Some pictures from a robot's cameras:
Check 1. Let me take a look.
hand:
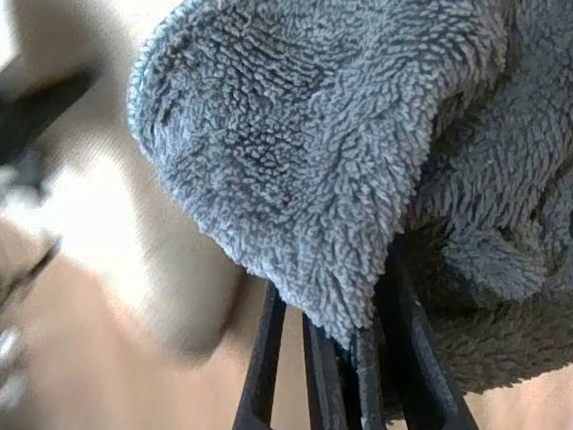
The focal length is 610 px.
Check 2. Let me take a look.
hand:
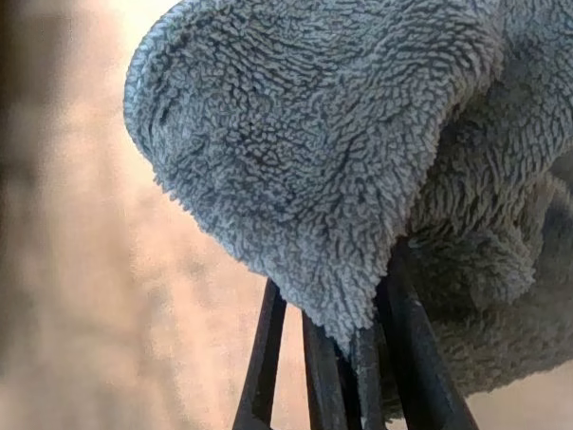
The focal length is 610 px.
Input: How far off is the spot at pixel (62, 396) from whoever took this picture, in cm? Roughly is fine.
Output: 55 centimeters
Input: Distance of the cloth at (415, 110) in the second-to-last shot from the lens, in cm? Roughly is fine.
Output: 10 centimeters
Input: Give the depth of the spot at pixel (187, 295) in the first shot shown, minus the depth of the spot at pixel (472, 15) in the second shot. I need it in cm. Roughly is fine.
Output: 35 centimeters
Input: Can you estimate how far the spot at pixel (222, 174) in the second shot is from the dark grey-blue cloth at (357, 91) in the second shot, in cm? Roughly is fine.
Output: 3 centimeters
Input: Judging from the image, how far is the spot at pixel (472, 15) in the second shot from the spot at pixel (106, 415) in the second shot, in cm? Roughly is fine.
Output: 50 centimeters
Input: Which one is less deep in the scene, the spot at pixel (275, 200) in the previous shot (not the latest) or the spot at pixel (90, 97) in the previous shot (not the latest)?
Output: the spot at pixel (275, 200) in the previous shot (not the latest)
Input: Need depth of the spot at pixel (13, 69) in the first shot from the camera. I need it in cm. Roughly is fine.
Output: 36 centimeters
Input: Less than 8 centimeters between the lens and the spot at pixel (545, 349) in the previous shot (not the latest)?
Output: no
